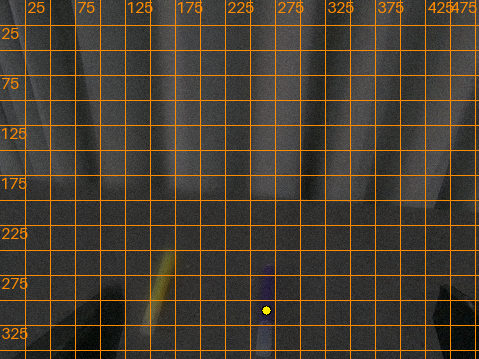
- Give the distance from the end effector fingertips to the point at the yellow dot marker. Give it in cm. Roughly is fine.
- about 34 centimeters
